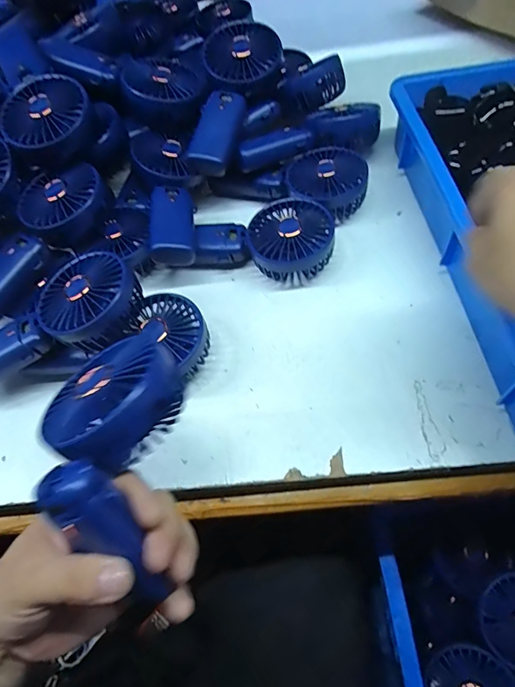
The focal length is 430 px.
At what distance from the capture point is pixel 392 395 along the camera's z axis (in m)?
0.381

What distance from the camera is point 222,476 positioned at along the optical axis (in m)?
0.358

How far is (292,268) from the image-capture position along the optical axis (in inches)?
16.56

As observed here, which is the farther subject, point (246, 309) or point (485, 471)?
point (246, 309)

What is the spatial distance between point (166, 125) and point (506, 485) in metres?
0.503

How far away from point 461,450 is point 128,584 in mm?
268

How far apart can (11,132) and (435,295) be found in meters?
0.444

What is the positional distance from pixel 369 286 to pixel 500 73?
0.944 feet

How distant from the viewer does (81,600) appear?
21.7 cm

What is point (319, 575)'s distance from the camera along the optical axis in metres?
0.476

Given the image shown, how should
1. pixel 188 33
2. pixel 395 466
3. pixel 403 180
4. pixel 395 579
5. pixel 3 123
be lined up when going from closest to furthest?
pixel 395 466
pixel 3 123
pixel 395 579
pixel 403 180
pixel 188 33

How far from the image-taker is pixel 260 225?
0.448 metres

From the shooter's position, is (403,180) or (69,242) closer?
(69,242)

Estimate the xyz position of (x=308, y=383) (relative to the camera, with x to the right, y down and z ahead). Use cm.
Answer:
(4.6, 3.6, 39.5)

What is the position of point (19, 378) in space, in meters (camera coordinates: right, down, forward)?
(-0.227, 0.034, 0.413)

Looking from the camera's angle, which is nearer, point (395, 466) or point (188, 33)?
point (395, 466)

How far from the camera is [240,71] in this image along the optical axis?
478mm

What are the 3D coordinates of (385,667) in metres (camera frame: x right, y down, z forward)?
(0.129, 0.324, 0.434)

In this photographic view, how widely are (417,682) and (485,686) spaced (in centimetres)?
6.6

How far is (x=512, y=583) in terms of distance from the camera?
0.432 metres

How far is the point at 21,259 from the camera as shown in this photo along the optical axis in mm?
406

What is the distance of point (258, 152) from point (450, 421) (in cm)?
33.4

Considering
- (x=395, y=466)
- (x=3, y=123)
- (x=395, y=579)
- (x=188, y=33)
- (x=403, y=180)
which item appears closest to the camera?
(x=395, y=466)
